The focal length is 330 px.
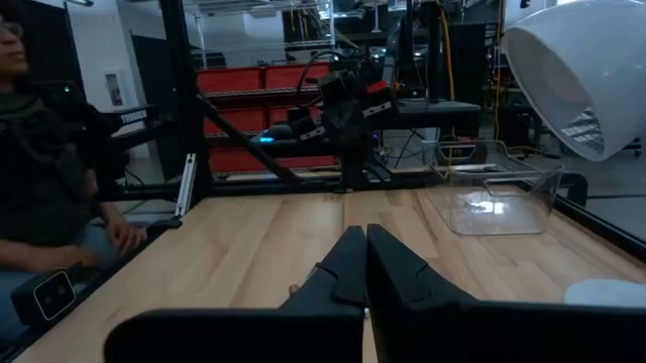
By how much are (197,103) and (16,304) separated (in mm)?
476

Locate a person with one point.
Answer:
(40, 182)

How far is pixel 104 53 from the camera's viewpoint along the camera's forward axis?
359.0 centimetres

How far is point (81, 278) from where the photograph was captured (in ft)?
1.439

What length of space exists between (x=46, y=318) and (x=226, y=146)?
230.7cm

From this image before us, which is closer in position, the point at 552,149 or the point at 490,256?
the point at 490,256

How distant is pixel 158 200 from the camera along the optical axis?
79.4 cm

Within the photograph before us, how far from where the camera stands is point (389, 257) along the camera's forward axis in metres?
0.080

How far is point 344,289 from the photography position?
0.065 meters

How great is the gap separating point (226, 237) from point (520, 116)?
14.793 feet

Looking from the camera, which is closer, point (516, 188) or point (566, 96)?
point (566, 96)

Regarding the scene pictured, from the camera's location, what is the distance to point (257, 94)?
8.328ft

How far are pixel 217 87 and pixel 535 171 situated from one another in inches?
99.77

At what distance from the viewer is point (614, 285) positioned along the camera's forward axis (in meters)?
0.326

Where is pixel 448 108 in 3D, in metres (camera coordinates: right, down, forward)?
(0.400, -0.243, 1.064)

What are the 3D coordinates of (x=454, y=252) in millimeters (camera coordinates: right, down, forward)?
(183, 98, 464)

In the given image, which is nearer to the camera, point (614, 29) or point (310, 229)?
point (614, 29)

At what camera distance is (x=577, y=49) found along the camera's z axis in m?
0.216
